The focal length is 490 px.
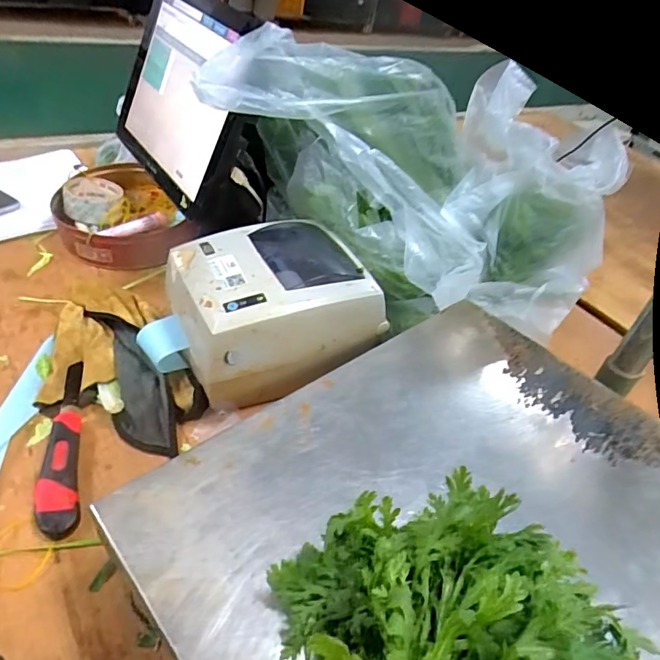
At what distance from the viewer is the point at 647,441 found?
19.89 inches

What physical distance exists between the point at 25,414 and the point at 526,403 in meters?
0.57

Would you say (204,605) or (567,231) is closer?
(204,605)

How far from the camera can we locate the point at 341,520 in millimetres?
346

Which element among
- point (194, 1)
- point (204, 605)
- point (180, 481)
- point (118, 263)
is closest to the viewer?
point (204, 605)

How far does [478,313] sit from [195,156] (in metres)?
0.66

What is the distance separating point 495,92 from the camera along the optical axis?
69.1cm

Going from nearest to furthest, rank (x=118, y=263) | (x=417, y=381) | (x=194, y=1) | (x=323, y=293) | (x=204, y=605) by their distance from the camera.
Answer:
(x=204, y=605) < (x=417, y=381) < (x=323, y=293) < (x=194, y=1) < (x=118, y=263)

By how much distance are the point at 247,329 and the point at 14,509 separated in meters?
0.30

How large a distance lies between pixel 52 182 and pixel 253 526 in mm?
959

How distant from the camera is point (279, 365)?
1.974 ft

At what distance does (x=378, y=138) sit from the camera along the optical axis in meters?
0.67

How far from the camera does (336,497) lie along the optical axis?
0.42 m

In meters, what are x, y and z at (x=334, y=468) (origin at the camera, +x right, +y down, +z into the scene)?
(0.004, 0.124, 0.440)

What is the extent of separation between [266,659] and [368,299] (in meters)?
0.39

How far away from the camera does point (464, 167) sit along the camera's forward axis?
2.318 ft

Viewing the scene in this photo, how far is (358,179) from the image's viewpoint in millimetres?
670

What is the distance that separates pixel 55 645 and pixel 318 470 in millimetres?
265

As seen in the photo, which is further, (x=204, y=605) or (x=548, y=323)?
(x=548, y=323)

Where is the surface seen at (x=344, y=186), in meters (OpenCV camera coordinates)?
(0.021, -0.204, 0.704)

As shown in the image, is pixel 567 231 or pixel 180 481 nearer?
pixel 180 481

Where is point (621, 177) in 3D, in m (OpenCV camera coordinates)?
(0.382, -0.200, 0.649)

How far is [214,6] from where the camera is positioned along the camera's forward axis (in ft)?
2.08
